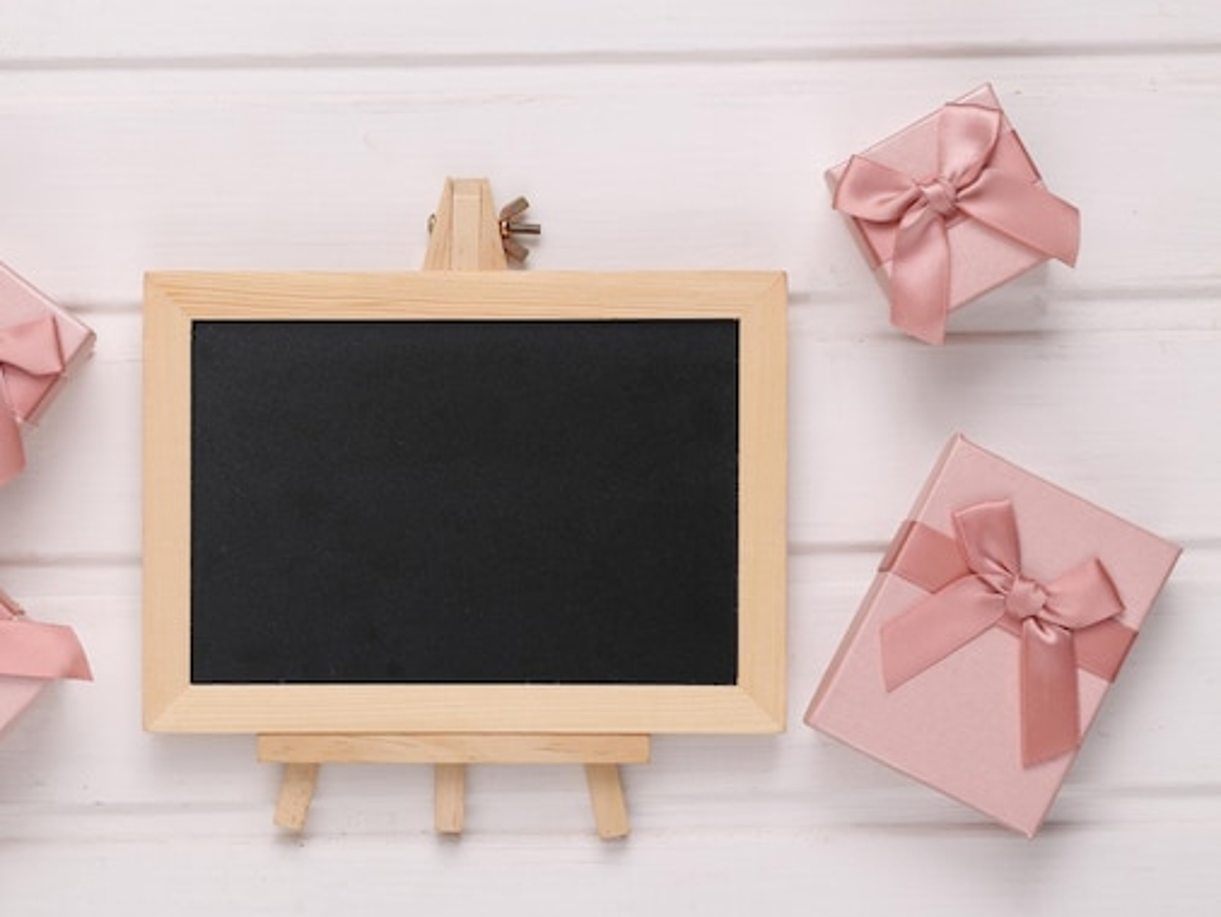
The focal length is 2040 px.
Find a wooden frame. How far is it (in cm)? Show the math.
Pixel: (471, 701)
Endpoints: (143, 512), (785, 503)
Size in pixels = √((785 − 143)² + (512 − 503)²) = 642 px
Real size ≈ 18.0 cm
Distance = focal length × real size ÷ size in pixels = 2040 × 18.0 ÷ 642 = 57.2 cm
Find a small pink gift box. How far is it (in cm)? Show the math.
Pixel: (990, 635)
Endpoints: (913, 775), (1067, 495)
Size in pixels = √((1067 − 913)² + (775 − 495)²) = 320 px
Real size ≈ 8.9 cm
Distance = focal length × real size ÷ size in pixels = 2040 × 8.9 ÷ 320 = 56.7 cm
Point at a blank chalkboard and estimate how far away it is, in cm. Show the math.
Pixel: (464, 500)
Endpoints: (145, 505), (783, 500)
Size in pixels = √((783 − 145)² + (505 − 500)²) = 638 px
Real size ≈ 17.9 cm
Distance = focal length × real size ÷ size in pixels = 2040 × 17.9 ÷ 638 = 57.2 cm
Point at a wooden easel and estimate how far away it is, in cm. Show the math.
Pixel: (450, 754)
Endpoints: (454, 831), (474, 179)
Size in pixels = √((474 − 454)² + (831 − 179)²) = 652 px
Real size ≈ 18.4 cm
Distance = focal length × real size ÷ size in pixels = 2040 × 18.4 ÷ 652 = 57.6 cm
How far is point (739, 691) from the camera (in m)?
0.57
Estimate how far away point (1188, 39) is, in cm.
59.4
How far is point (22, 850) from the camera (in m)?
0.60
